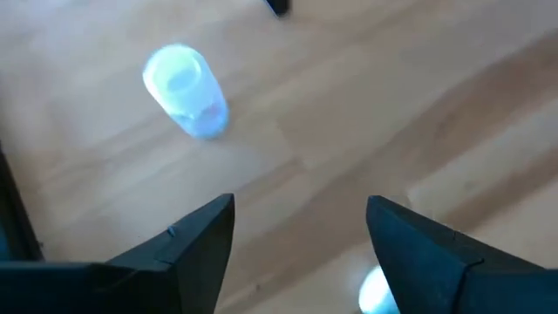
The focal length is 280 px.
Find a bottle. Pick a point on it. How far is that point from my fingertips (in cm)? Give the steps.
Where the fingertips would meet: at (307, 208), depth ≈ 11.0 cm
Bottle: at (179, 78), depth ≈ 14.2 cm
Ahead = object depth − fingertip depth = 14.2 − 11.0 = 3.2 cm
Right of the fingertips ≈ -6.1 cm
Down from the fingertips ≈ -6.0 cm
Straight-line distance = √(ahead² + right² + down²) = √(3.2² + (-6.1)² + (-6.0)²) = 9.1 cm
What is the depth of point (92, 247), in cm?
18.1
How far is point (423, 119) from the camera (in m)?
0.20
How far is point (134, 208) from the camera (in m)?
0.19
